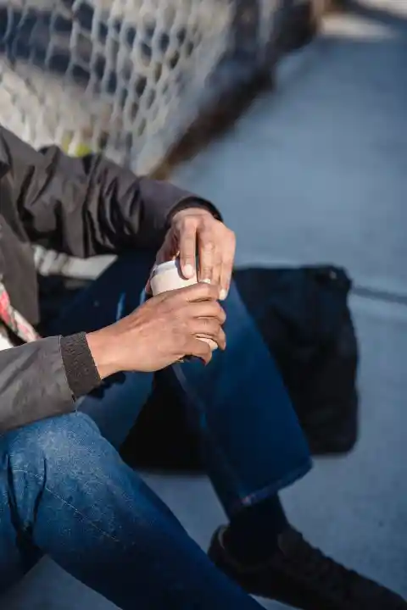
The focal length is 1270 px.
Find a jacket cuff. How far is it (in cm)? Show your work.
Pixel: (79, 365)
Edge pixels: (72, 335), (86, 393)
Span in pixels = sqrt((86 - 72)^2 + (393 - 335)^2) = 60 px
True span: about 7.0 cm
Distance from the camera = focal length * true span / span in pixels = 1270 * 7.0 / 60 = 148.2 cm
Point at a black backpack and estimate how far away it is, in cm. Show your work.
Pixel: (297, 354)
Edge pixels: (137, 466), (349, 312)
Span in pixels = sqrt((349 - 137)^2 + (466 - 312)^2) = 262 px
True span: about 41.7 cm
Distance from the camera = focal length * true span / span in pixels = 1270 * 41.7 / 262 = 202.1 cm
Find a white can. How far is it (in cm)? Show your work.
Pixel: (173, 282)
Edge pixels: (159, 264), (216, 348)
Span in pixels = sqrt((216 - 159)^2 + (348 - 264)^2) = 102 px
True span: about 12.9 cm
Distance from the camera = focal length * true span / span in pixels = 1270 * 12.9 / 102 = 160.6 cm
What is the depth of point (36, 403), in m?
1.45
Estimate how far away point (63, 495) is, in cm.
143.9
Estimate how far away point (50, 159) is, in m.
1.82
